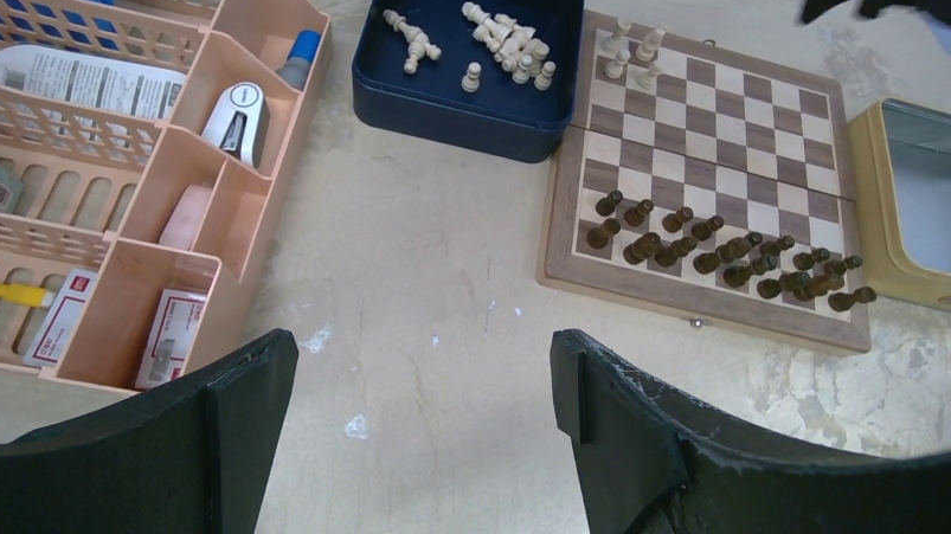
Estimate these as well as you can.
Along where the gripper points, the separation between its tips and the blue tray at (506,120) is 0.274m.
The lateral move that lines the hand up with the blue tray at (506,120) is 0.048m to the right.
